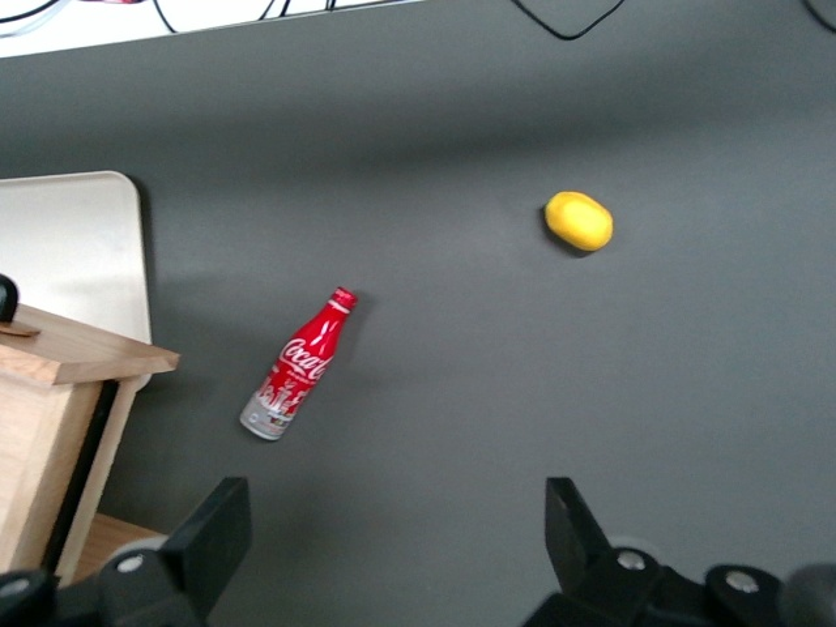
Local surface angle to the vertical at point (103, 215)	89 deg
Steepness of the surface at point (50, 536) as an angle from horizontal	81 deg
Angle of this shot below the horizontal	89 deg
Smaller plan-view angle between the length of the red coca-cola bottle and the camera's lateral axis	56 deg
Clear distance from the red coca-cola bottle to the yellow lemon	23.2 cm
